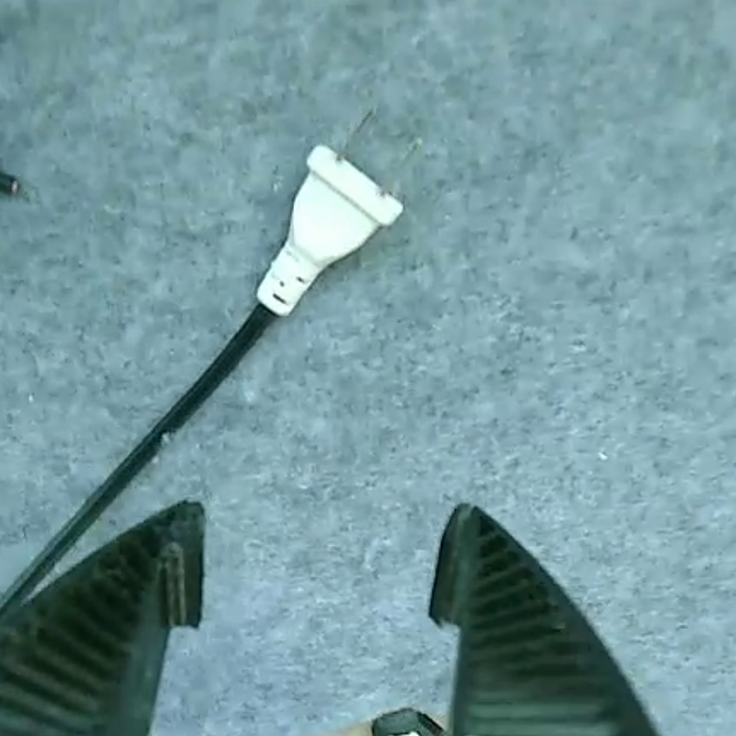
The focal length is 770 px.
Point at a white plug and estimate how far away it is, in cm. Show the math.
Pixel: (338, 207)
Opposite edges: (261, 303), (362, 174)
Size in pixels = sqrt((362 - 261)^2 + (303 - 174)^2) = 164 px
Actual size: about 3.9 cm
Depth = focal length * actual size / size in pixels = 770 * 3.9 / 164 = 18.3 cm
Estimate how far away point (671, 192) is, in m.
0.179
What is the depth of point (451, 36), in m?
0.168
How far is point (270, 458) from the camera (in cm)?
21.1
